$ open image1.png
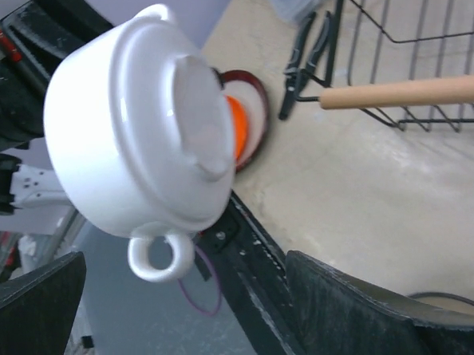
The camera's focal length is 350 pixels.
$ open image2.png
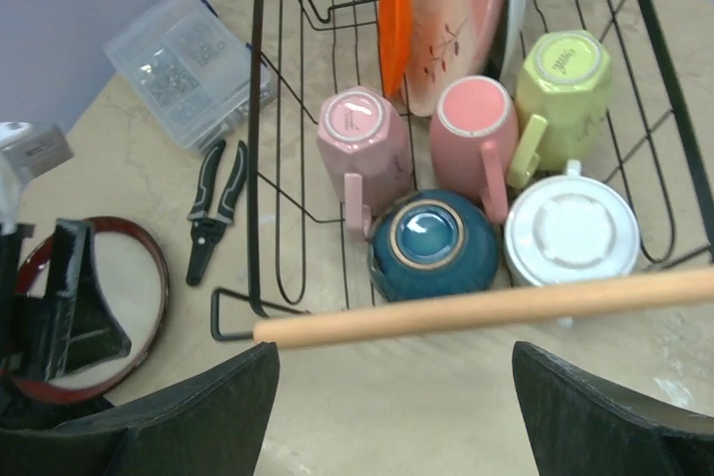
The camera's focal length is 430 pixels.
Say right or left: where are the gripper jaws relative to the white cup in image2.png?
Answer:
left
